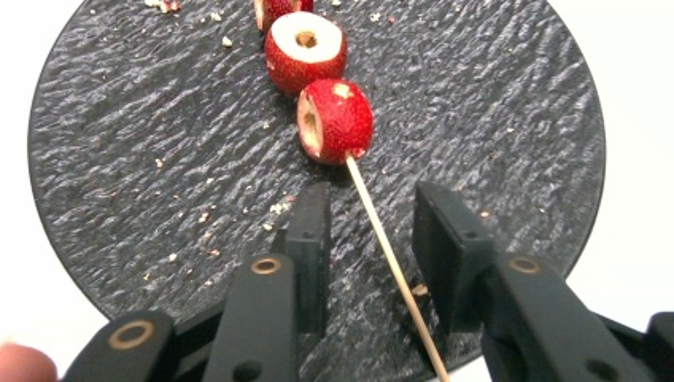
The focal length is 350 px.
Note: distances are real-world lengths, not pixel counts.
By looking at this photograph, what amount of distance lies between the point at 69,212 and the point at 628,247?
7.93 inches

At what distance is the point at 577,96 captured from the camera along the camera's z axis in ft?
0.43

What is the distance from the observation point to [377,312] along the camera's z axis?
106 mm

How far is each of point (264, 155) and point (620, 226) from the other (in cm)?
14.4

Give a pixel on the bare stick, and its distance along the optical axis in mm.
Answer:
(393, 263), 108 mm

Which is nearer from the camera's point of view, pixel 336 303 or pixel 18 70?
pixel 336 303

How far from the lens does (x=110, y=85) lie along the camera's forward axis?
0.13 m

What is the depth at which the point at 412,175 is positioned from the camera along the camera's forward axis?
13.0 centimetres

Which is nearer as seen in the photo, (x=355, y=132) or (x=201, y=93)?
(x=355, y=132)

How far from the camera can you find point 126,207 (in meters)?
0.11

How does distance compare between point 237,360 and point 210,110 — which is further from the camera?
point 210,110

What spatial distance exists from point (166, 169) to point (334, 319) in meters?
0.08

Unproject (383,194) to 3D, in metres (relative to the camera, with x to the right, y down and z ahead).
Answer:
(0.017, 0.001, 0.127)

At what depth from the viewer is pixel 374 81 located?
146mm

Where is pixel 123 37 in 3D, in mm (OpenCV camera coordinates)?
(-86, -62, 137)

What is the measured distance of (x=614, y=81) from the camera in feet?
0.54

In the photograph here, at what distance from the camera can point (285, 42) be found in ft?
0.41

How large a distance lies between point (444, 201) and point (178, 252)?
83 mm
